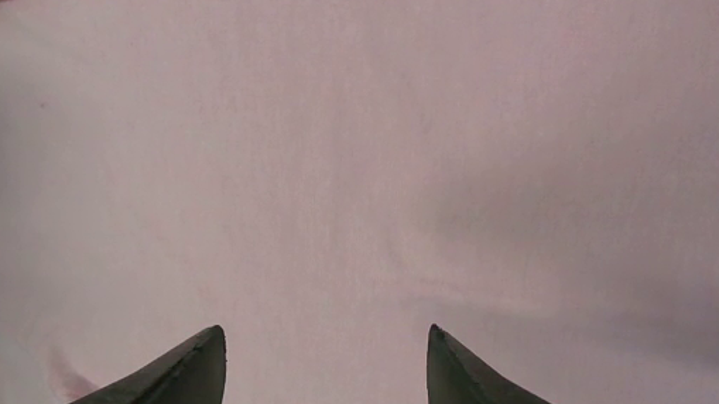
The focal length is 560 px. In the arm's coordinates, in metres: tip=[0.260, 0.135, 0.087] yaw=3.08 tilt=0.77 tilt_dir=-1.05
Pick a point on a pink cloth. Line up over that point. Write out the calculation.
Pink cloth: at (336, 147)
Going straight down, the gripper lands at: (424, 276)
Gap right in the image ≈ -0.037 m
Gap up in the image ≈ 0.048 m
Image right, in the arm's axes = (cos(yaw), sin(yaw)) = (cos(3.08), sin(3.08)) = (-0.998, 0.062)
Image up, in the arm's axes = (-sin(yaw), cos(yaw)) = (-0.062, -0.998)
Move = gap right × image right + gap up × image up = -0.037 × (-0.998, 0.062) + 0.048 × (-0.062, -0.998) = (0.034, -0.050) m
Goal = tip + move = (0.260, 0.135) + (0.034, -0.050) = (0.294, 0.085) m
Distance to move = √(0.034² + (-0.050)²) = 0.060 m
Lined up to begin with (within 0.02 m)? 0.060 ≥ 0.02, so no
